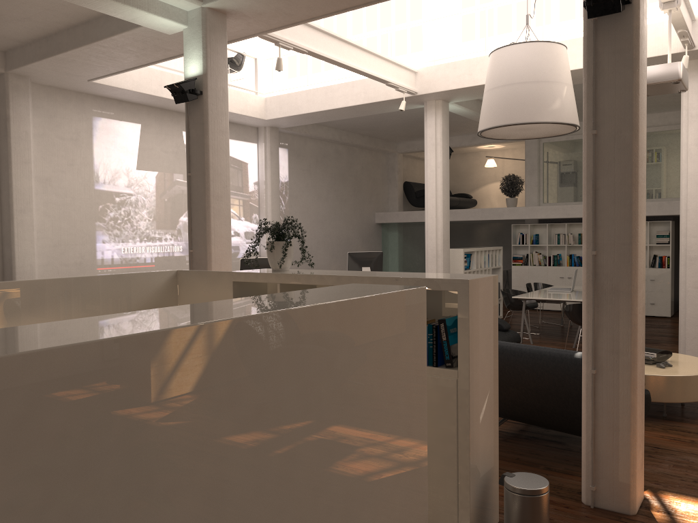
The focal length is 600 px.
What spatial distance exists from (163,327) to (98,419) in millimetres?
368

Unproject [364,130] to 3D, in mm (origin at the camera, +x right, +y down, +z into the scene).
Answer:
(452, -3870, 17829)

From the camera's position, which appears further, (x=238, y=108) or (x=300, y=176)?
(x=300, y=176)

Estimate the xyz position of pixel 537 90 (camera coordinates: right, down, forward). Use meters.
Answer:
(2.44, -2.22, 7.83)

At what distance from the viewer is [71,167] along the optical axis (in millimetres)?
11273

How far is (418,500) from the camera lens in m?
3.59

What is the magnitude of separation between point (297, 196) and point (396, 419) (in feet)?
44.8

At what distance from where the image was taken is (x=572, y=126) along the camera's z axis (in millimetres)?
8061

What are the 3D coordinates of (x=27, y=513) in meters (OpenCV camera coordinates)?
(-0.90, 0.71, 1.69)

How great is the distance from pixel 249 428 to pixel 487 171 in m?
21.4

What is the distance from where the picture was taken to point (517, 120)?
7.86 m

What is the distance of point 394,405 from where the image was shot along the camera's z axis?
3.34 metres

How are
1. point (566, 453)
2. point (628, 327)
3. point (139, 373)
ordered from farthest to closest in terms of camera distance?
point (566, 453)
point (628, 327)
point (139, 373)

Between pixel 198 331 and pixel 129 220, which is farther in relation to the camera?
pixel 129 220

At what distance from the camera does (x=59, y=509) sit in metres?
1.77

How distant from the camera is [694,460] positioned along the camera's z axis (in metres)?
5.86

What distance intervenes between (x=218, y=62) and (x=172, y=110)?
6.17 meters

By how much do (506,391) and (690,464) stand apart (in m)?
1.81

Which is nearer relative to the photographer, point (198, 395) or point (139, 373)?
point (139, 373)

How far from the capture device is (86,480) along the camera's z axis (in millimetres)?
1838

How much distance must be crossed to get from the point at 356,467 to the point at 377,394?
0.38 metres

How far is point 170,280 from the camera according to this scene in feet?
19.1

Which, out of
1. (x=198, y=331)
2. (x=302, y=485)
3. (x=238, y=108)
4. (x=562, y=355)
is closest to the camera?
(x=198, y=331)
